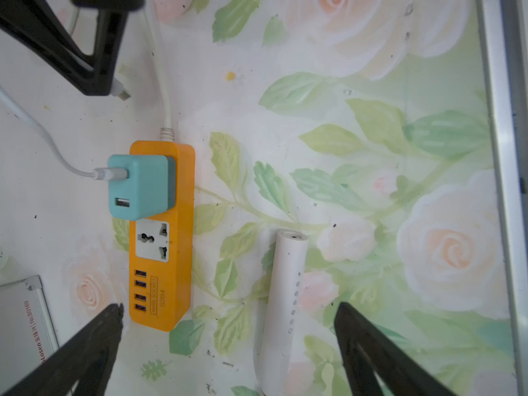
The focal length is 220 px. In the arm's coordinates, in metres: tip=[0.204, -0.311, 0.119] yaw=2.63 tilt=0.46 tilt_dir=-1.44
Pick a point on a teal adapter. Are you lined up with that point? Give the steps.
Teal adapter: pixel (142, 195)
Going straight down, the gripper lands at: (265, 237)
Offset right in the picture ~ -0.072 m
Offset up in the picture ~ 0.043 m
Picture right, in the arm's axes = (cos(yaw), sin(yaw)) = (cos(2.63), sin(2.63)) = (-0.872, 0.490)
Picture up, in the arm's axes = (-sin(yaw), cos(yaw)) = (-0.490, -0.872)
Move = offset right * picture right + offset up * picture up = -0.072 * (-0.872, 0.490) + 0.043 * (-0.490, -0.872) = (0.042, -0.073) m
Target = tip + move = (0.204, -0.311) + (0.042, -0.073) = (0.246, -0.384) m
Length of the move = sqrt(0.042**2 + (-0.073)**2) = 0.084 m
Lined up (within 0.02 m)? 0.084 >= 0.02, so no
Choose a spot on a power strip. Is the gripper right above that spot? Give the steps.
Power strip: pixel (161, 234)
Going straight down, the gripper lands at: (265, 237)
Offset right in the picture ~ -0.088 m
Offset up in the picture ~ 0.005 m
Picture right, in the arm's axes = (cos(yaw), sin(yaw)) = (cos(2.63), sin(2.63)) = (-0.872, 0.490)
Picture up, in the arm's axes = (-sin(yaw), cos(yaw)) = (-0.490, -0.872)
Move = offset right * picture right + offset up * picture up = -0.088 * (-0.872, 0.490) + 0.005 * (-0.490, -0.872) = (0.074, -0.047) m
Target = tip + move = (0.204, -0.311) + (0.074, -0.047) = (0.278, -0.358) m
Length of the move = sqrt(0.074**2 + (-0.047)**2) = 0.088 m
Lined up (within 0.02 m)? 0.088 >= 0.02, so no
